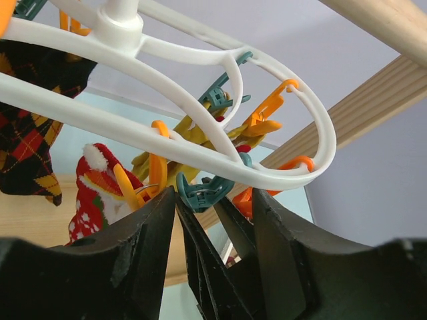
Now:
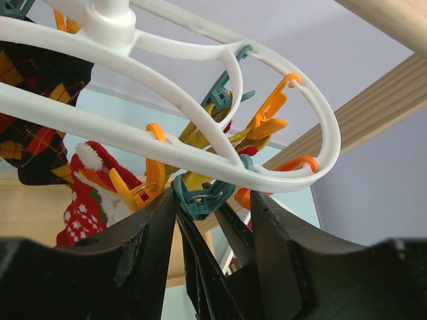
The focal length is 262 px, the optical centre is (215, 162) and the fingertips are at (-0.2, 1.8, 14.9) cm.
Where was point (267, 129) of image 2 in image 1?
[262, 130]
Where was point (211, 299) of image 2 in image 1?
[212, 287]
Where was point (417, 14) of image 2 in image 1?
[401, 18]
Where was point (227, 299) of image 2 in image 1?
[228, 286]
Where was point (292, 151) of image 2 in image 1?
[285, 151]
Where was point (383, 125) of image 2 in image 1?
[374, 122]
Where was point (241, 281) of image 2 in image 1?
[241, 272]
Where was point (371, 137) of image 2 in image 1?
[362, 133]
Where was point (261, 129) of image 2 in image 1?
[256, 128]
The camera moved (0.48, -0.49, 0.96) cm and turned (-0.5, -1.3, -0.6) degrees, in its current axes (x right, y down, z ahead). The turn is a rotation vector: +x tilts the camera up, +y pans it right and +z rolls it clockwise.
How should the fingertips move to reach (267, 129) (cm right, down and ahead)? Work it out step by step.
In image 1: (262, 130)
Lens distortion: small
Without the rotation = (262, 130) rotated by (0.5, 1.3, 0.6) degrees = (269, 128)
Shift in x = 269 - 267 = 2 px, too small to triangulate
Estimated depth: about 19.3 cm
Right of the camera = (x - centre x) * depth / focal length = (267 - 215) * 19.3 / 262 = 3.8 cm
Down from the camera = (y - centre y) * depth / focal length = (129 - 162) * 19.3 / 262 = -2.4 cm
From the fingertips = (right, down, depth) - fingertips = (3.8, -2.4, 19.3) - (-0.2, 1.8, 14.9) = (4.0, -4.2, 4.4) cm
Is that point where the fingertips would close? no
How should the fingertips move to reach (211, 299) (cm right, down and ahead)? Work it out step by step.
In image 1: (212, 287)
Lens distortion: small
Without the rotation = (212, 287) rotated by (0.5, 1.3, 0.6) degrees = (217, 284)
Shift in y = 284 - 299 = -15 px
Pixels from centre = 284 - 162 = 122 px
Depth = (focal length * move down - pixels from centre * move ahead) / shift = (262 * (-0.49) - 122 * 0.96) / (-15) = (-128.38 - 117.12) / (-15) = -245.5 / (-15) = 16.4 cm
Right of the camera = (x - centre x) * depth / focal length = (211 - 215) * 16.4 / 262 = -0.3 cm
Down from the camera = (y - centre y) * depth / focal length = (299 - 162) * 16.4 / 262 = 8.6 cm
From the fingertips = (right, down, depth) - fingertips = (-0.3, 8.6, 16.4) - (-0.2, 1.8, 14.9) = (-0.1, 6.8, 1.5) cm
Is that point where the fingertips would close? no
